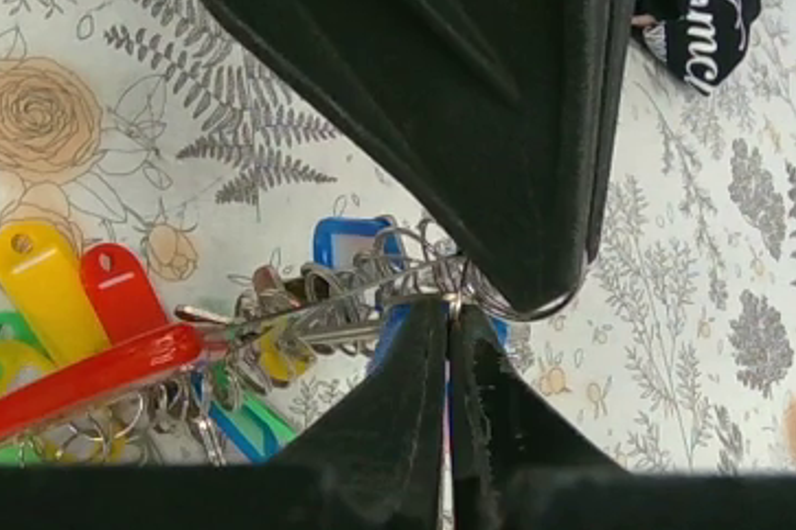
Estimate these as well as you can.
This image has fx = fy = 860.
Does the red tag near column 117, row 283 lie within pixel columns 0 to width / 2?
Yes.
If this photo were printed on thin paper and viewed from the printed side, on which side would the yellow tag near column 33, row 261 be: left or right?
Left.
